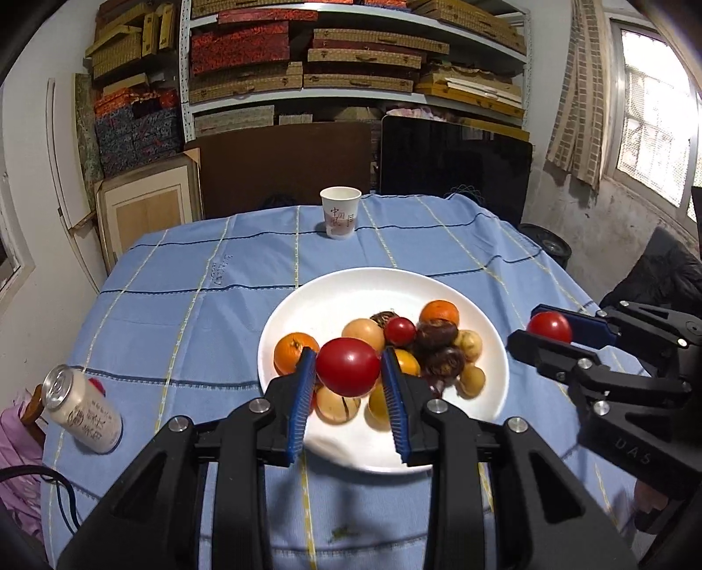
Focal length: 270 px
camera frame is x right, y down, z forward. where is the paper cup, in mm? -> (-11, -149, 440)
